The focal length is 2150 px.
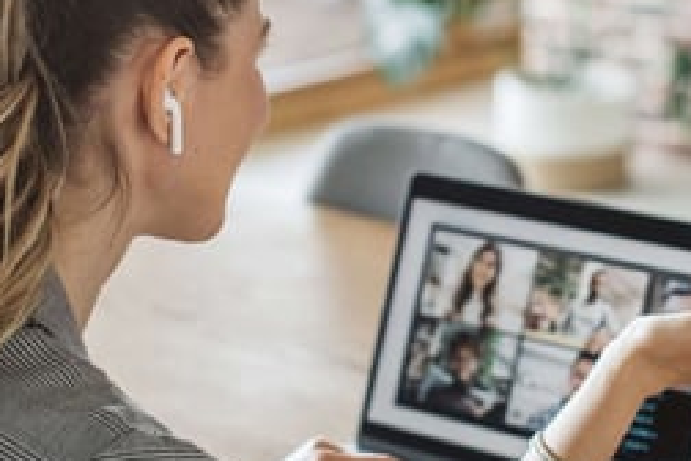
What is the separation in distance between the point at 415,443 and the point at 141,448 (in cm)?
60

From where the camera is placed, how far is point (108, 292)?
2.46 metres

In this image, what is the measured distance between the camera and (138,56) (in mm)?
1371

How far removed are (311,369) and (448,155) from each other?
0.55 metres

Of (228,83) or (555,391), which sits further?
(555,391)

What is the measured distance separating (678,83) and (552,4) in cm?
49

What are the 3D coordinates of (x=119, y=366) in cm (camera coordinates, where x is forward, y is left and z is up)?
(221, 23, -14)

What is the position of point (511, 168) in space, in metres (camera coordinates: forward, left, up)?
(2.56, -0.20, 0.07)

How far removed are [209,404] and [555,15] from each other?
418 centimetres

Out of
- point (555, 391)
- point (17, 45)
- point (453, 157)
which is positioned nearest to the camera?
point (17, 45)

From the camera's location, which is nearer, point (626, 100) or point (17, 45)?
point (17, 45)

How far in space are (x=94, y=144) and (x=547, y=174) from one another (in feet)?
14.1

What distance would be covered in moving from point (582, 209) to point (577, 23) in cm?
434

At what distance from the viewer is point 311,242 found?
2615mm

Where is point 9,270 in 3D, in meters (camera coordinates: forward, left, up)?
(1.32, 0.20, -0.02)

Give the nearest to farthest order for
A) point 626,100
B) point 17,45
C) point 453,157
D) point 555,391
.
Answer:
1. point 17,45
2. point 555,391
3. point 453,157
4. point 626,100

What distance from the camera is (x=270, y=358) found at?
2.21 meters

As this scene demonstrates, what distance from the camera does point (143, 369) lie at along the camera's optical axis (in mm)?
2200

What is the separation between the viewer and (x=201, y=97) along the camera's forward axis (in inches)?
55.6

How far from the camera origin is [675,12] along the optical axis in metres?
5.88

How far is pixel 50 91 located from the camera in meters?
1.34

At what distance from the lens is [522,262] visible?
5.91ft

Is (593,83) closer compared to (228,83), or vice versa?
(228,83)
